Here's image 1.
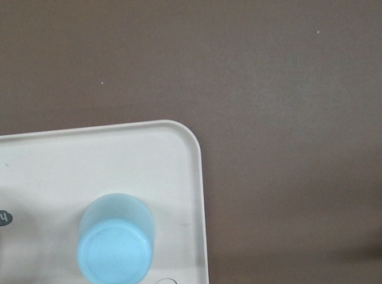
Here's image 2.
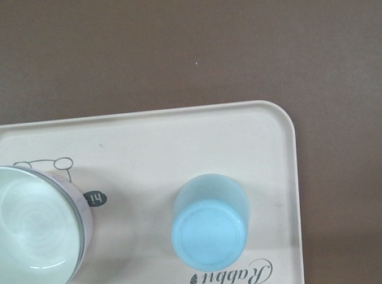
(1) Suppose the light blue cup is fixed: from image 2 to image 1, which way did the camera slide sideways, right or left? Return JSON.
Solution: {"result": "right"}
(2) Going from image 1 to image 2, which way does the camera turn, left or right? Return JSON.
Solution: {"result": "left"}
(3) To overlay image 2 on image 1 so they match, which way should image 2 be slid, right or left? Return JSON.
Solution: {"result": "left"}
